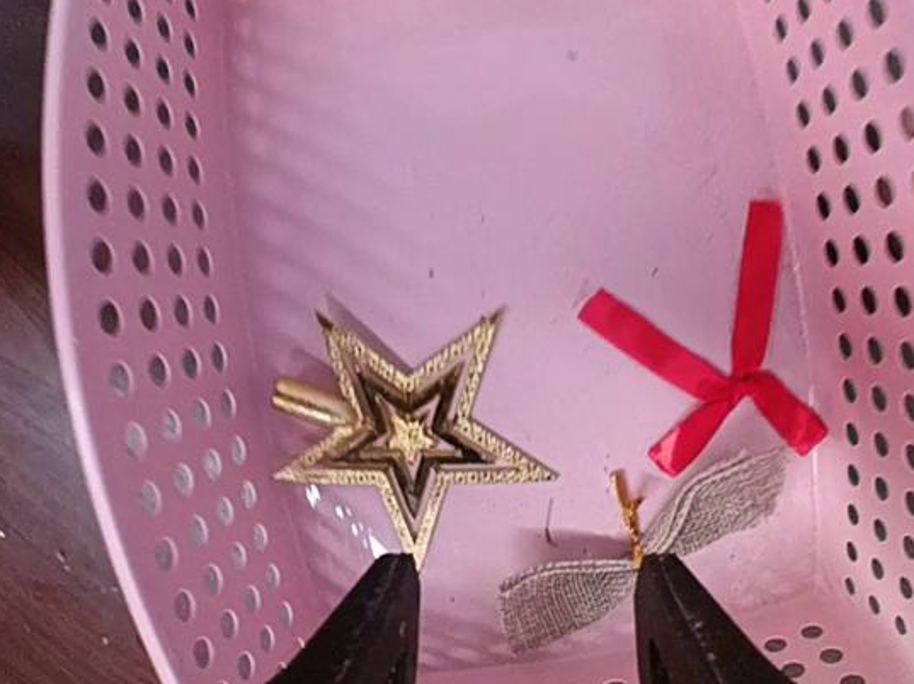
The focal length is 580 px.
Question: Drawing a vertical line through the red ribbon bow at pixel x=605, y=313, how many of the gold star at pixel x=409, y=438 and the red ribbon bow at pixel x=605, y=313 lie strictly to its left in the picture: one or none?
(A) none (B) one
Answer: B

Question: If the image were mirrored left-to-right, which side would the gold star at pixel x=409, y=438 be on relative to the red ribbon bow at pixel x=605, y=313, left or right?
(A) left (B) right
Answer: B

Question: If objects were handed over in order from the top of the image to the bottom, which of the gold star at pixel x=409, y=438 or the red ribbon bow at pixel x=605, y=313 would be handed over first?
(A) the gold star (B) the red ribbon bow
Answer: B

